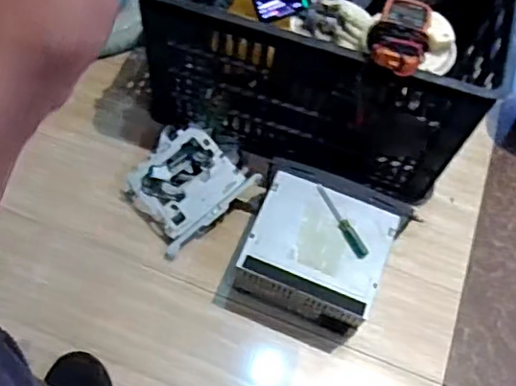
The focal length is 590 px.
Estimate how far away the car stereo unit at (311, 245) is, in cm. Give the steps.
Endpoints: (252, 219), (382, 273)
True size ≈ 20.0 cm
Apparent size = √((382 − 252)² + (273 − 219)²) = 141 px
Depth = focal length × true size / apparent size = 590 × 20.0 / 141 = 83.7 cm
